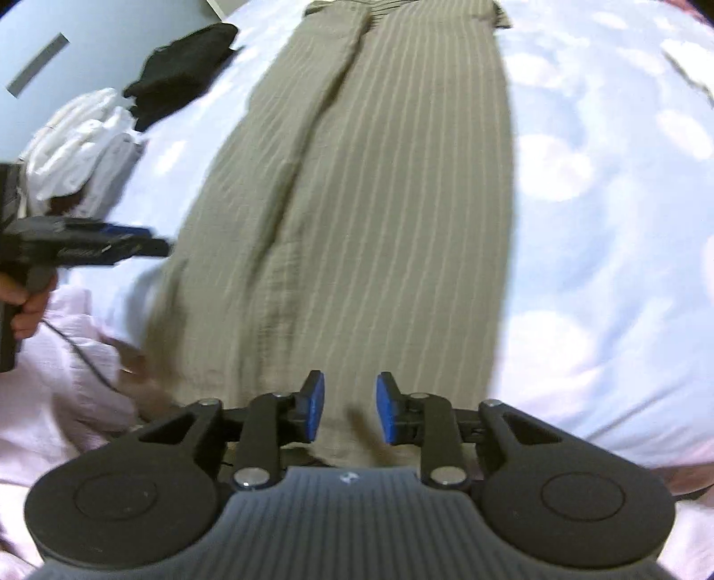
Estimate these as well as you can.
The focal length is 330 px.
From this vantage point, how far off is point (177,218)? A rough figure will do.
353 mm
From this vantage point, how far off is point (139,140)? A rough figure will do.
567 mm
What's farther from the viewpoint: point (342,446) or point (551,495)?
point (342,446)
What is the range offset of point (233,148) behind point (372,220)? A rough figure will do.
120 mm
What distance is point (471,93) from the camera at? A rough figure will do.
246 mm
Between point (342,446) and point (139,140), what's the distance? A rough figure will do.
736 mm
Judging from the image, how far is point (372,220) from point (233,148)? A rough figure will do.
233 mm
